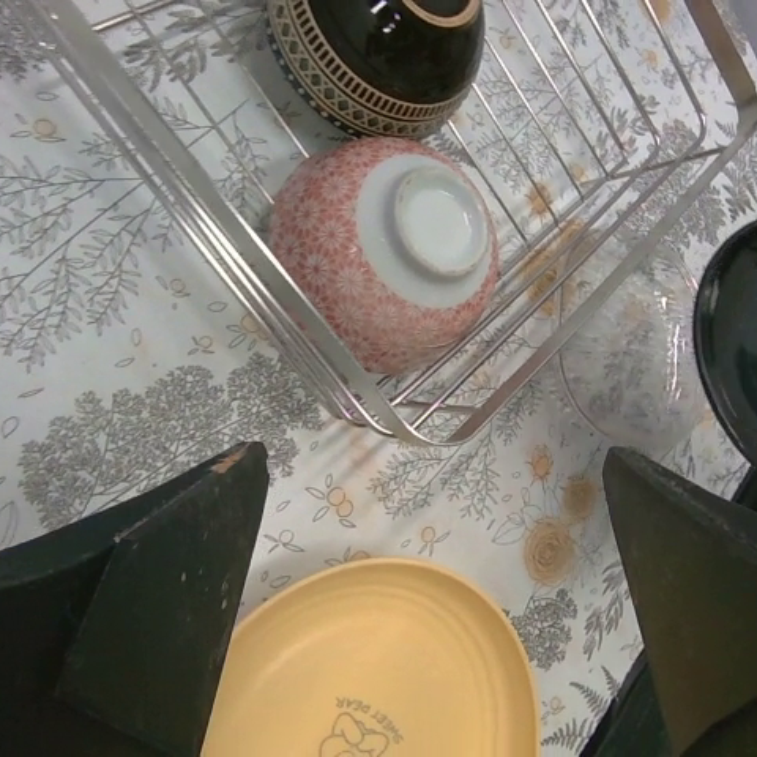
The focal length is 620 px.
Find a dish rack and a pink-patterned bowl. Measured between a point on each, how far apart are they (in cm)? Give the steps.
Dish rack: pixel (559, 193), depth ≈ 41.8 cm
Pink-patterned bowl: pixel (384, 237), depth ≈ 25.5 cm
Difference in the image plane ≈ 12.4 cm
Depth difference = 41.8 - 25.5 = 16.3 cm
Straight-line distance = √(difference in the image plane² + depth difference²) = √(12.4² + 16.3²) = 20.5 cm
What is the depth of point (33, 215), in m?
0.26
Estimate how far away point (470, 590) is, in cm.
31.8
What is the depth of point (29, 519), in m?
0.24
